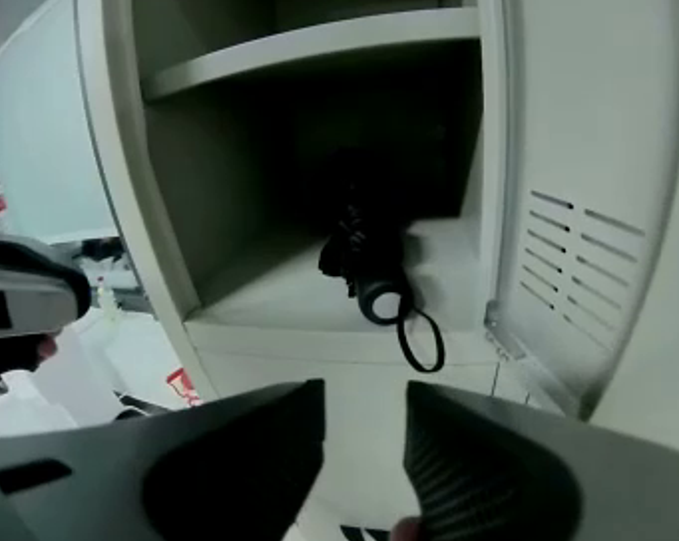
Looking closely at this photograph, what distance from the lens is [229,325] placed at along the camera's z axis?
0.24m

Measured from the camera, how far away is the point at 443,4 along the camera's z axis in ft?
1.08

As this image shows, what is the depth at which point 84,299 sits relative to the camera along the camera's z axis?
0.436 ft

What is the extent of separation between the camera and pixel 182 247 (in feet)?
0.92

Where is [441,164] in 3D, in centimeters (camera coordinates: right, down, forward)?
(18.7, -19.5, 51.1)

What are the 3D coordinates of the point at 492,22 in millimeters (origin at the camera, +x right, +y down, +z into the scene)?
(72, -118, 104)

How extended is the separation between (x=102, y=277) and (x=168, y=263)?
1.76m

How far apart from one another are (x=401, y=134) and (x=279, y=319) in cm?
41.8

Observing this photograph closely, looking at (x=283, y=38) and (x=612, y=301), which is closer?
(x=612, y=301)

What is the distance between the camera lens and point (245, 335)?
0.791ft

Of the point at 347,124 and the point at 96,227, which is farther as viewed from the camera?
the point at 96,227

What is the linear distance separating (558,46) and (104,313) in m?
1.85

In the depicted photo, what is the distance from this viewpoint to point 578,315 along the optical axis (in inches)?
4.63

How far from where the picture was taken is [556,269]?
12.9cm

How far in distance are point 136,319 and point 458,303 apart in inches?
60.63

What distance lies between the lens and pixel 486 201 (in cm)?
14.9

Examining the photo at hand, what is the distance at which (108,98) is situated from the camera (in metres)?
0.17

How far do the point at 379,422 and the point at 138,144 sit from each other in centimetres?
30.7

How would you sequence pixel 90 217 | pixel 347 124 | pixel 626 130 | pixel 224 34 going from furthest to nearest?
pixel 90 217, pixel 347 124, pixel 224 34, pixel 626 130

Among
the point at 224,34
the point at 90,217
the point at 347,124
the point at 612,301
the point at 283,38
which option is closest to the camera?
the point at 612,301

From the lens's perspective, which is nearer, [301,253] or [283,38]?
[283,38]

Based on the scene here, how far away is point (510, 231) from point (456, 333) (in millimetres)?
80

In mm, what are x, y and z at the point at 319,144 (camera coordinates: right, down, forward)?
(-40, -241, 544)
